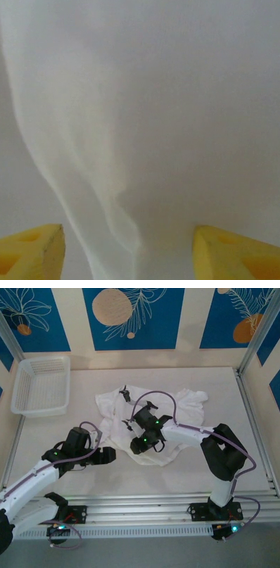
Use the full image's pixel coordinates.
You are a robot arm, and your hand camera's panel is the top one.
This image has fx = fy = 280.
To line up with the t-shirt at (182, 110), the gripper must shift right.
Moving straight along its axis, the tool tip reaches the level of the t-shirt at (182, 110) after 0.056 metres.
